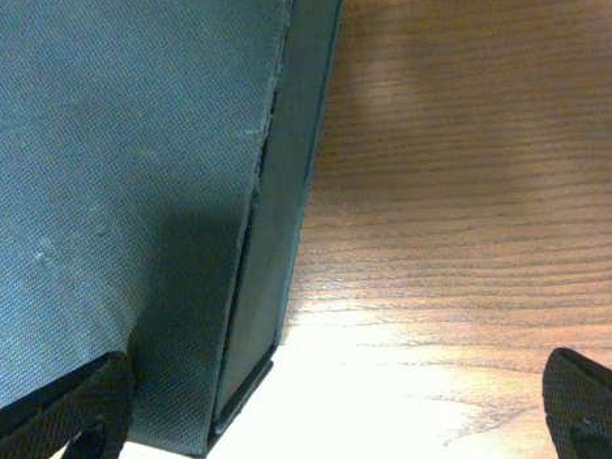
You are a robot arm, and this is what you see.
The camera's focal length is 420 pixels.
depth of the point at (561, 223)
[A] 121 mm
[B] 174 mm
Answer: B
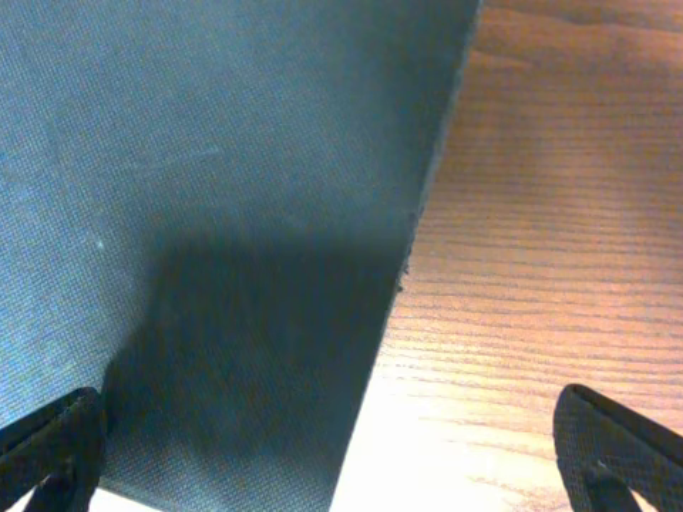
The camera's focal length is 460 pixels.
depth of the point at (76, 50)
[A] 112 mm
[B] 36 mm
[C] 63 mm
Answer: A
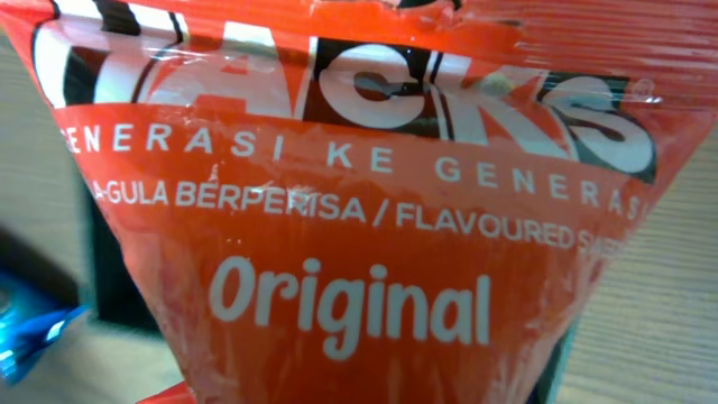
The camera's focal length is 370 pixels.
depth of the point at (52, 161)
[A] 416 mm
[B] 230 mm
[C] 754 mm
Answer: B
